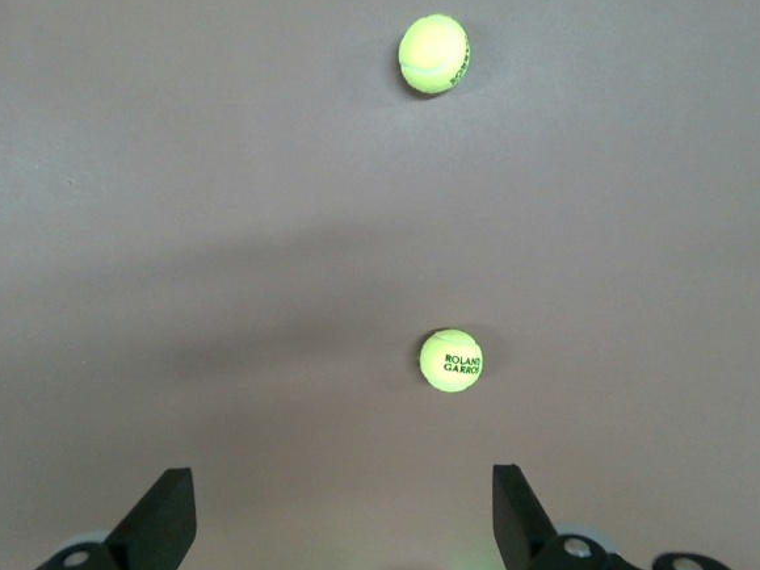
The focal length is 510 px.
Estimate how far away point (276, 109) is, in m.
0.53
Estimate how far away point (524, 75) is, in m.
0.52
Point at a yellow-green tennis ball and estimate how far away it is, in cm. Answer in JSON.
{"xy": [433, 54], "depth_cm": 45.9}
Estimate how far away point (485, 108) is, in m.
0.53
